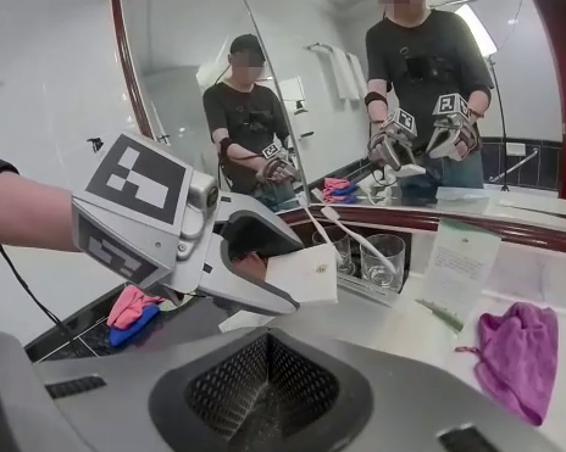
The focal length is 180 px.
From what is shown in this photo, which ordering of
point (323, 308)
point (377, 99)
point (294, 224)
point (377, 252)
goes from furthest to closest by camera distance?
point (377, 99), point (294, 224), point (377, 252), point (323, 308)

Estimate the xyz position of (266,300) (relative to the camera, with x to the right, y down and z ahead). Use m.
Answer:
(-0.013, 0.061, 0.142)

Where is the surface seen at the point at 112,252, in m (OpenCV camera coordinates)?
(-0.098, 0.015, 0.080)

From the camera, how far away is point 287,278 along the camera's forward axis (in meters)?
0.187

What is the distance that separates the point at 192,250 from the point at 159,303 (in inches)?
18.86

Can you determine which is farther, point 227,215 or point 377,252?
point 377,252

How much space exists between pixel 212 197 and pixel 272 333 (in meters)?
0.107

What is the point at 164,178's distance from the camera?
0.102 m

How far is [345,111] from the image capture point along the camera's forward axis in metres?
1.082

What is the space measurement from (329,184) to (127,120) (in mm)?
887

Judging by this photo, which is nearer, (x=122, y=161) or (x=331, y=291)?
(x=122, y=161)

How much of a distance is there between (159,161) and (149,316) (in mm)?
475

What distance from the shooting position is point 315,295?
0.520 ft

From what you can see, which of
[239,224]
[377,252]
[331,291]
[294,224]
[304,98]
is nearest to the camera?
[331,291]

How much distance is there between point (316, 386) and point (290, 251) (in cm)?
15.5

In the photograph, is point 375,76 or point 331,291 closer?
point 331,291

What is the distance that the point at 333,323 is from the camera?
0.762 ft

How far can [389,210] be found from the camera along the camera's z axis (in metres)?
0.315

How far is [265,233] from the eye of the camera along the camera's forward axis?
19.9 centimetres

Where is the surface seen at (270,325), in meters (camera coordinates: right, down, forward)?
(-0.018, 0.150, 0.253)

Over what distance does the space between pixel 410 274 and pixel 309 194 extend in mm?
286

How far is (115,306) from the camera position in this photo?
1.183 ft

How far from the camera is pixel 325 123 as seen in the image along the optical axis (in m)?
0.951
